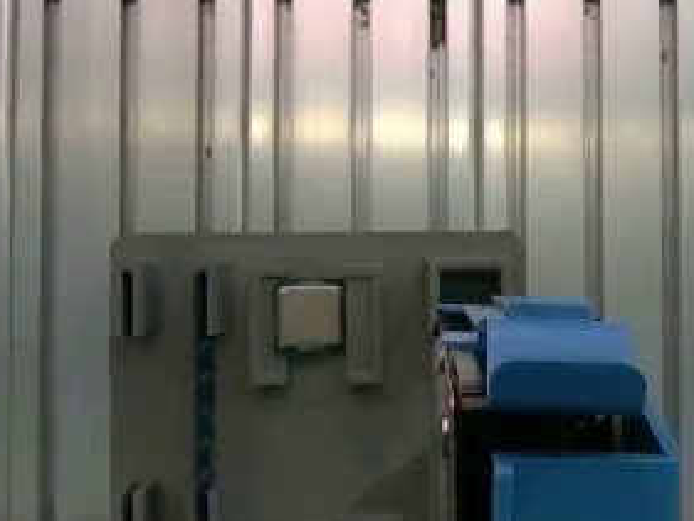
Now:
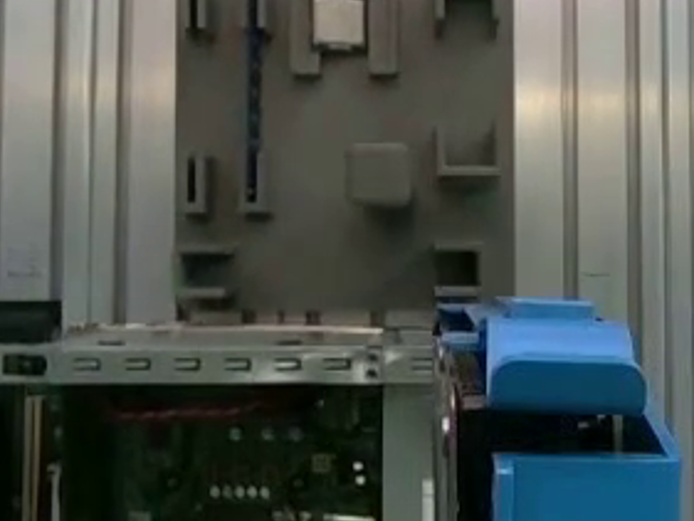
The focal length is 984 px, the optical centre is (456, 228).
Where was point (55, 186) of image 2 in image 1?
out of view
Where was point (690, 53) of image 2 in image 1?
out of view
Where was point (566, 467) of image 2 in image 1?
on the gripper
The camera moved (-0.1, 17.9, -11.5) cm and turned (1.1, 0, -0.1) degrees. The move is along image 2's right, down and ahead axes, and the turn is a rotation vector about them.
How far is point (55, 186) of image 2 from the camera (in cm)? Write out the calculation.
In image 1: out of view, so can't triangulate
Depth ≈ 60.7 cm
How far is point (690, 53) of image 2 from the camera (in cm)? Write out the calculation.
In image 1: out of view, so can't triangulate
Depth ≈ 62.0 cm
